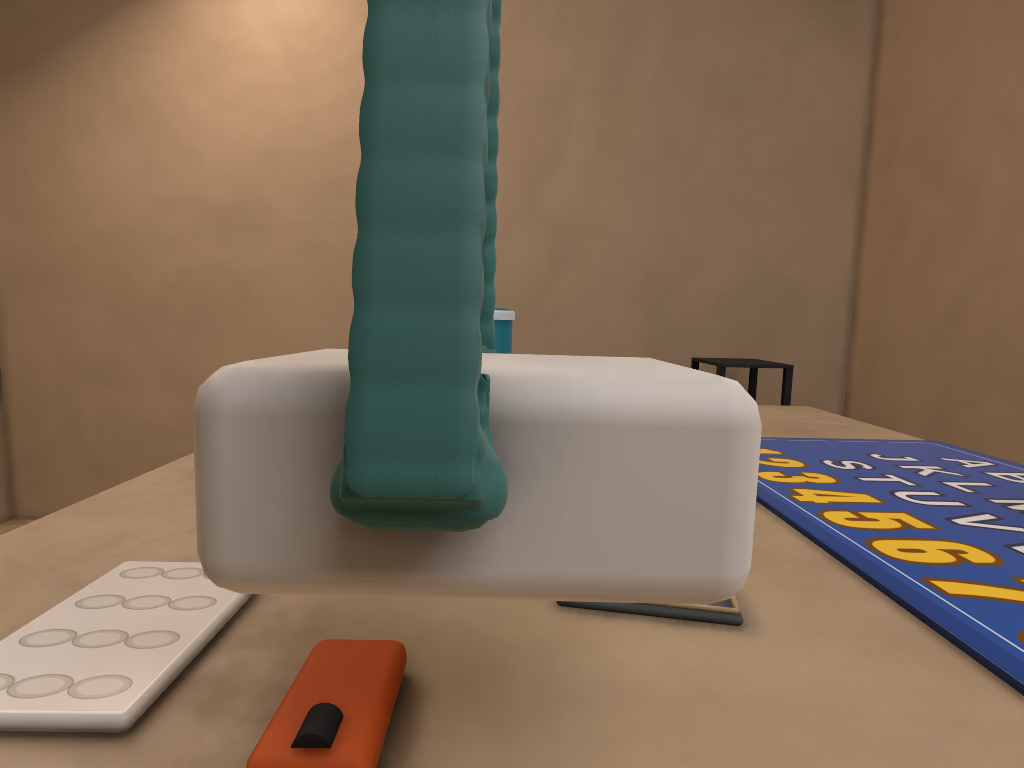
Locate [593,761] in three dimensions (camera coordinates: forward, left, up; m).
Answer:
(0.269, -0.039, -0.179)

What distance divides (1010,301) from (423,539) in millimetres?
2141

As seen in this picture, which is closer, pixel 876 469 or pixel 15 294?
pixel 876 469

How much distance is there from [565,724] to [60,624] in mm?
320

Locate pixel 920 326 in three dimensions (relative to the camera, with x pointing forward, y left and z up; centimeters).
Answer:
(204.2, -146.8, 20.7)

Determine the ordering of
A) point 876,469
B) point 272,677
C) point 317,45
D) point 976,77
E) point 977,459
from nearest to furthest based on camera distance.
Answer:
1. point 272,677
2. point 876,469
3. point 977,459
4. point 976,77
5. point 317,45

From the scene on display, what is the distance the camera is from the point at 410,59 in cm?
15.0

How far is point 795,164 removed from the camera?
7.781ft

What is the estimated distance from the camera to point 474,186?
0.148 metres

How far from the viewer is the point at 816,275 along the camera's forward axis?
7.956 feet

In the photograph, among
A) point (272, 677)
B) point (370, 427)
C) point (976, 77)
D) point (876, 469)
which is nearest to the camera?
point (370, 427)

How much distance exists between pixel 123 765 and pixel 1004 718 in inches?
17.53

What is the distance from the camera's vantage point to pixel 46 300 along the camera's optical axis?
2404 millimetres

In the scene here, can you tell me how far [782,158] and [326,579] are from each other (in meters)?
2.681

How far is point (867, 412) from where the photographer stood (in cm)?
233.0

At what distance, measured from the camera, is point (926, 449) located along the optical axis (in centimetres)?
94.0

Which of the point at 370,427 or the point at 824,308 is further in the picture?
the point at 824,308

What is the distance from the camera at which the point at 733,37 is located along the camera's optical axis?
2.312m

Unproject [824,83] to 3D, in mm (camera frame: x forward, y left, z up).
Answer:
(2336, -1285, 1235)

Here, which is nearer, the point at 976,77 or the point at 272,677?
the point at 272,677

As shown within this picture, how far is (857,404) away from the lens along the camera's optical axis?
2.397 metres

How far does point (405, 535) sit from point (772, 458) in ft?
2.617

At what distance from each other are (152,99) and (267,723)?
109.14 inches
